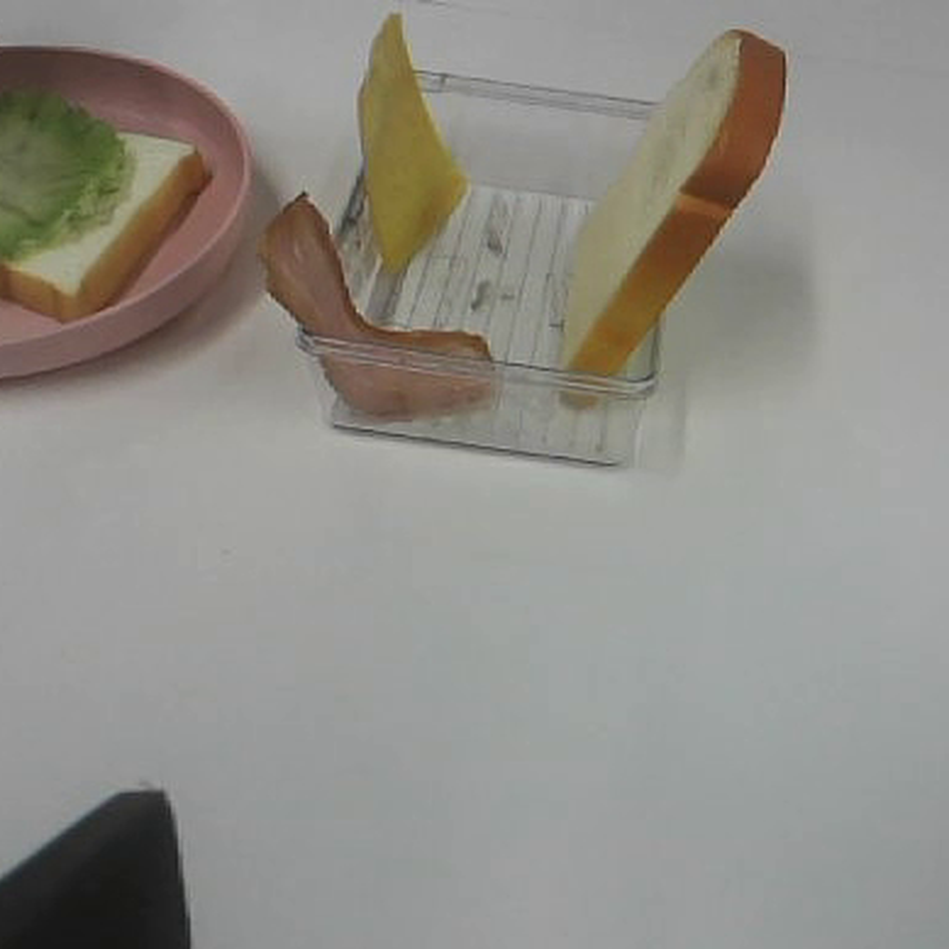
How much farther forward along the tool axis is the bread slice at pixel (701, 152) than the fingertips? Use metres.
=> 0.335
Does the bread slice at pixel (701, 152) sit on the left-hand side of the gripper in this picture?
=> No.
